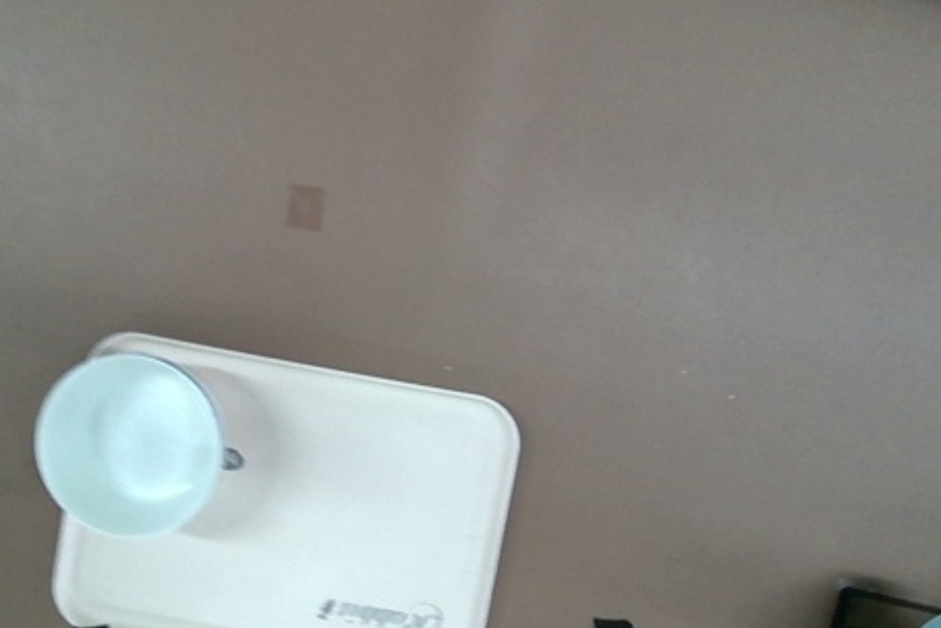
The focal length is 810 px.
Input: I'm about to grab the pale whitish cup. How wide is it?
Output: 12.2 centimetres
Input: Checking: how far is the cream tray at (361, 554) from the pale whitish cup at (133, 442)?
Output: 17.7 centimetres
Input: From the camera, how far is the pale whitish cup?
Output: 55.1 centimetres
